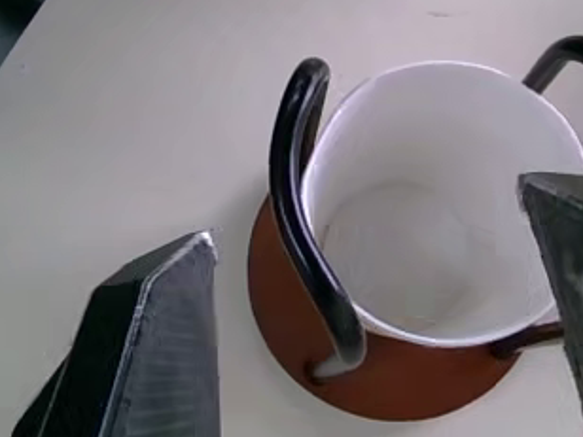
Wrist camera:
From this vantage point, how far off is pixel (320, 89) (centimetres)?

17.4 centimetres

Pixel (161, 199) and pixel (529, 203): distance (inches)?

7.3 inches

